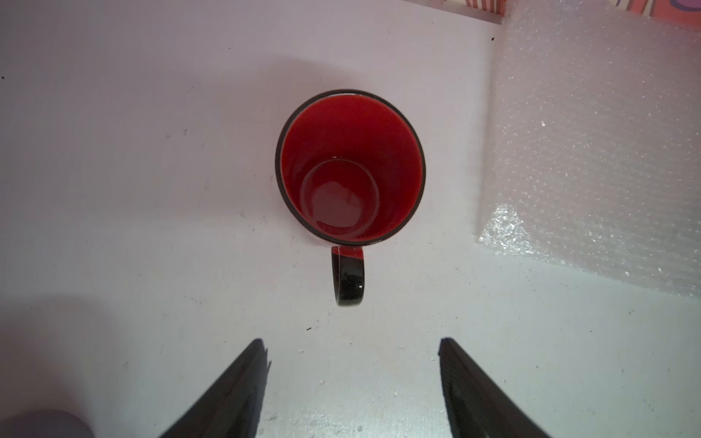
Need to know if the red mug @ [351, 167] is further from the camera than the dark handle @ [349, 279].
yes
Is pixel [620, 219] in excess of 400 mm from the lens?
no
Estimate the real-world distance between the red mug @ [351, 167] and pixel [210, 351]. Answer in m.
~0.180 m
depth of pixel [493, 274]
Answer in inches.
~9.2 in
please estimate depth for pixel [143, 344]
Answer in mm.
~181 mm
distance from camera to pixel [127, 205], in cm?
~19.6 cm
